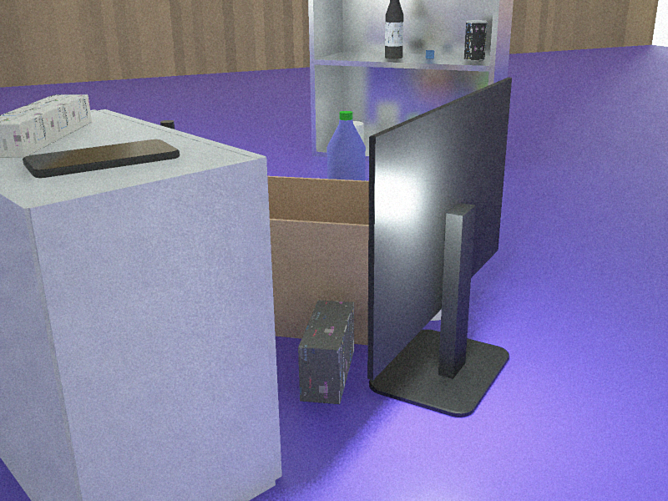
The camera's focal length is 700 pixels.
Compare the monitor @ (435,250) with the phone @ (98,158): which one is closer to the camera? phone
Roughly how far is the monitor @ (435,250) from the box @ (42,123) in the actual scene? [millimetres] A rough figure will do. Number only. 539
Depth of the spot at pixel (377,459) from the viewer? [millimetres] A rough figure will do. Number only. 940
